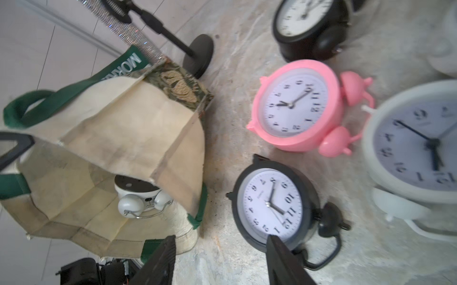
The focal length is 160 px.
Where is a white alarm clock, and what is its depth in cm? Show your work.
Location: (410, 133)
Opposite edges: (409, 89), (409, 198)
Size in the image = 198 - 89 = 109 px
True size: about 8.2 cm
Depth = focal length * true size / size in the image = 160 * 8.2 / 109 = 12.0 cm
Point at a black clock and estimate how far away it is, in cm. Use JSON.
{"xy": [273, 196], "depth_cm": 19.2}
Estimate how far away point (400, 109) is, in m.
0.133
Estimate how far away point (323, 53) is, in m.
0.197
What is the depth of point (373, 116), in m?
0.144
